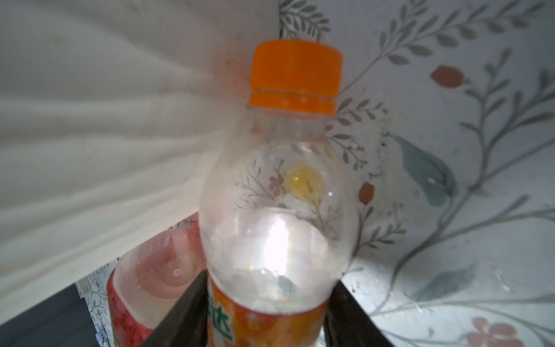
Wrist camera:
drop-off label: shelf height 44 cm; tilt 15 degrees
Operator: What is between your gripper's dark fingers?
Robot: A clear plastic bottle with an orange cap is between the fingers.
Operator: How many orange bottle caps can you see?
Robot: One
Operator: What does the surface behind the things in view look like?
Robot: It is a pale surface with a printed pattern of leafy branches and flowers.
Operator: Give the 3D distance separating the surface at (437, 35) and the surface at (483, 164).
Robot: 4.6 cm
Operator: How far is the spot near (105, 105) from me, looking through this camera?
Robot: 4.3 cm
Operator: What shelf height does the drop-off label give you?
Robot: 44 cm
